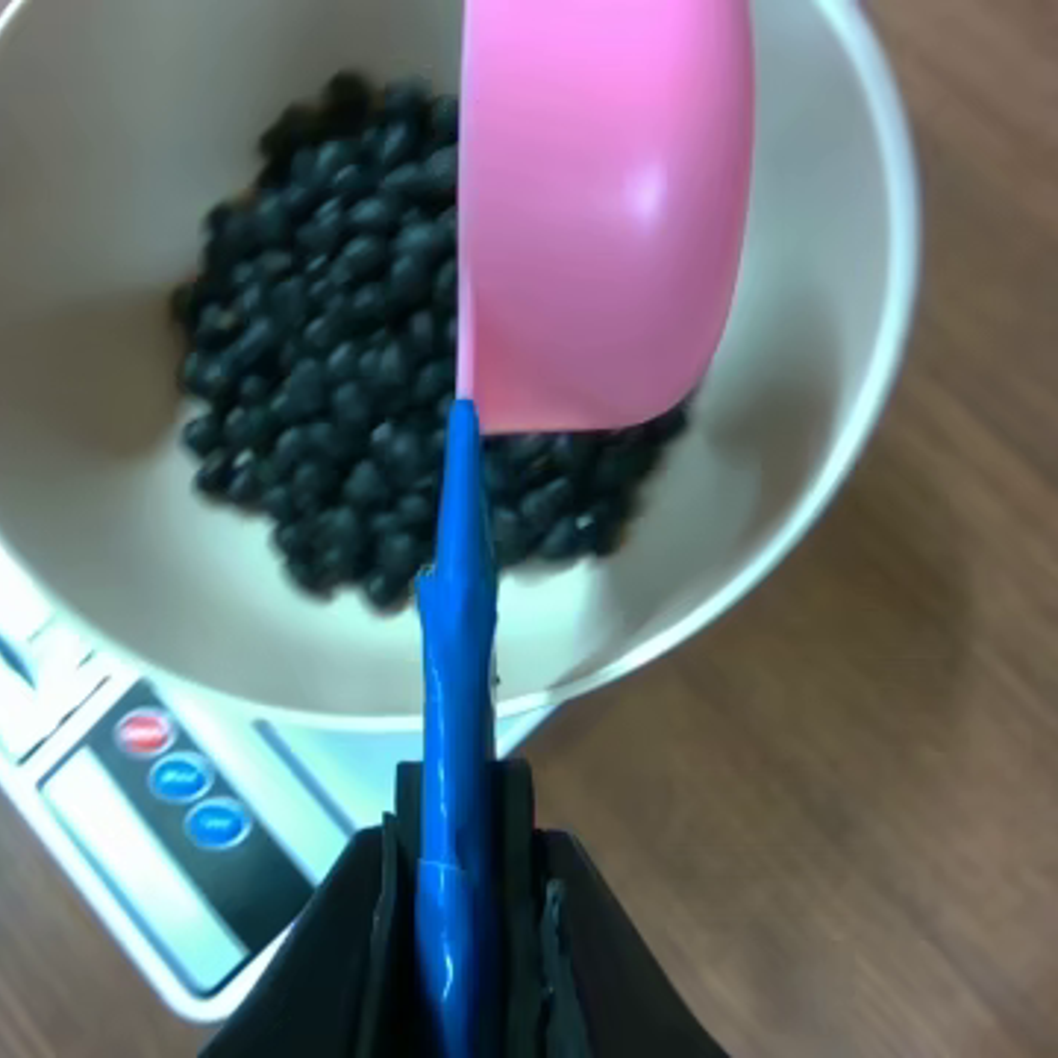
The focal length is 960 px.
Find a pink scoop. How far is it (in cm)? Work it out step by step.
Location: (606, 83)
Edges: (459, 216), (745, 216)
Apparent size = 745 - 459 = 286 px
Actual size ~ 3.5 cm
Distance = focal length * actual size / apparent size = 960 * 3.5 / 286 = 11.7 cm
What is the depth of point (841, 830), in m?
0.227
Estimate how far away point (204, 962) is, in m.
0.220
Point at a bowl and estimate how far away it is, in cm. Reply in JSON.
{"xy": [116, 101], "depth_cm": 19.4}
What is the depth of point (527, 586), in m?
0.203
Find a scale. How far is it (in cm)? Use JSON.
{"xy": [195, 806], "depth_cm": 22.5}
